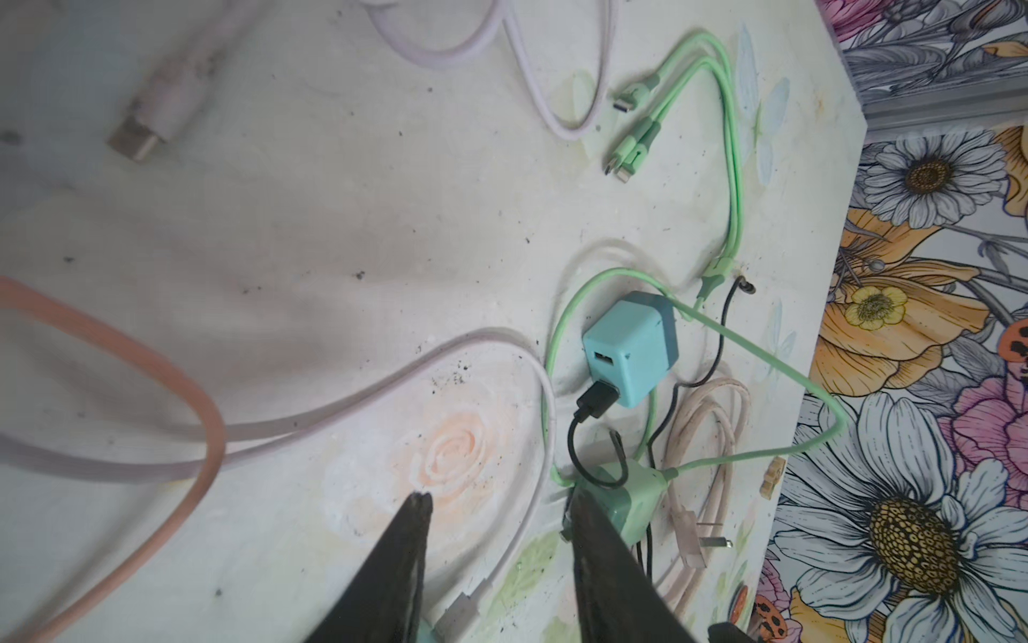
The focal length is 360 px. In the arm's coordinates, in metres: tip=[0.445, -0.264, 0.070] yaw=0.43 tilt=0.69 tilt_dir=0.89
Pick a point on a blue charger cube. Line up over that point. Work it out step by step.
Blue charger cube: at (629, 340)
Going straight down, the gripper lands at: (411, 431)
Gap right in the image ≈ 0.100 m
Gap up in the image ≈ 0.023 m
Image right, in the arm's axes = (cos(yaw), sin(yaw)) = (cos(0.43), sin(0.43)) = (0.909, 0.417)
Image up, in the arm's axes = (-sin(yaw), cos(yaw)) = (-0.417, 0.909)
Move = gap right × image right + gap up × image up = 0.100 × (0.909, 0.417) + 0.023 × (-0.417, 0.909) = (0.081, 0.063) m
Target = tip + move = (0.445, -0.264) + (0.081, 0.063) = (0.526, -0.201) m
Length of the move = √(0.081² + 0.063²) = 0.103 m
Lined up already (within 0.02 m)? 0.103 ≥ 0.02, so no
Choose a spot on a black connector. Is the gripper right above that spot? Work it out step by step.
Black connector: at (601, 396)
Going straight down, the gripper lands at: (411, 431)
Gap right in the image ≈ 0.093 m
Gap up in the image ≈ -0.005 m (as if seen from straight overhead; perspective puts the point's pixel above the landing spot)
Image right, in the arm's axes = (cos(yaw), sin(yaw)) = (cos(0.43), sin(0.43)) = (0.909, 0.417)
Image up, in the arm's axes = (-sin(yaw), cos(yaw)) = (-0.417, 0.909)
Move = gap right × image right + gap up × image up = 0.093 × (0.909, 0.417) + (-0.005) × (-0.417, 0.909) = (0.087, 0.034) m
Target = tip + move = (0.445, -0.264) + (0.087, 0.034) = (0.532, -0.230) m
Length of the move = √(0.087² + 0.034²) = 0.093 m
Lined up (within 0.02 m)? 0.093 ≥ 0.02, so no
